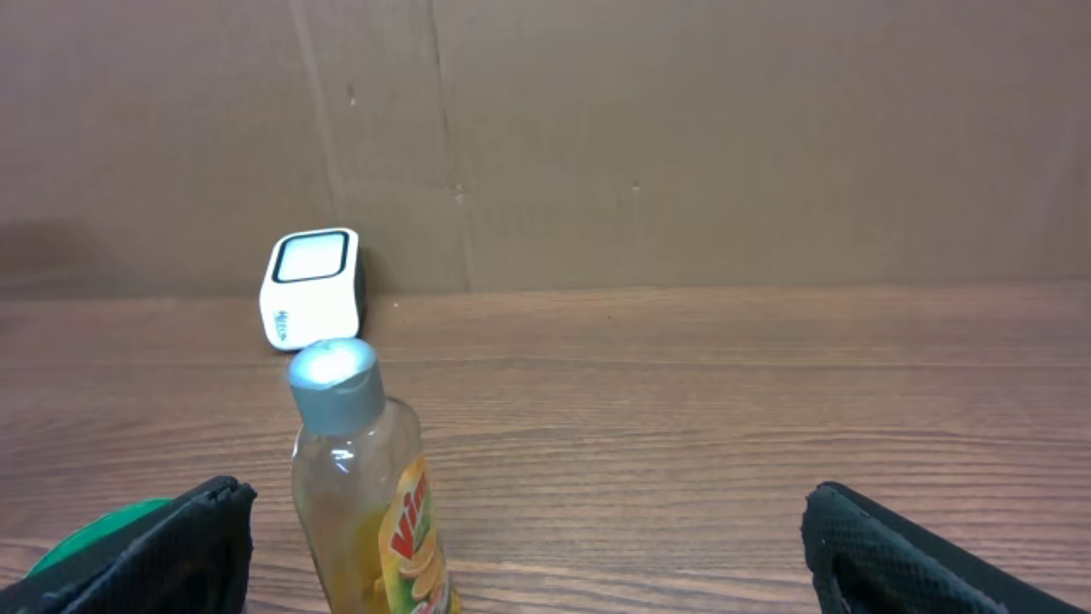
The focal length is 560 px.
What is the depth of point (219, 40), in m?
0.573
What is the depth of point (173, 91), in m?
0.603
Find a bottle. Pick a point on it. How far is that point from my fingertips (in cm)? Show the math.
Where the fingertips would meet: at (539, 507), depth ≈ 9.5 cm
Bottle: at (362, 493), depth ≈ 20.2 cm
Ahead = object depth − fingertip depth = 20.2 − 9.5 = 10.7 cm
Right of the fingertips ≈ -6.5 cm
Down from the fingertips ≈ 3.5 cm
Total distance = √(ahead² + right² + down²) = √(10.7² + (-6.5)² + 3.5²) = 13.0 cm
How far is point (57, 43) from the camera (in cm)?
59.7
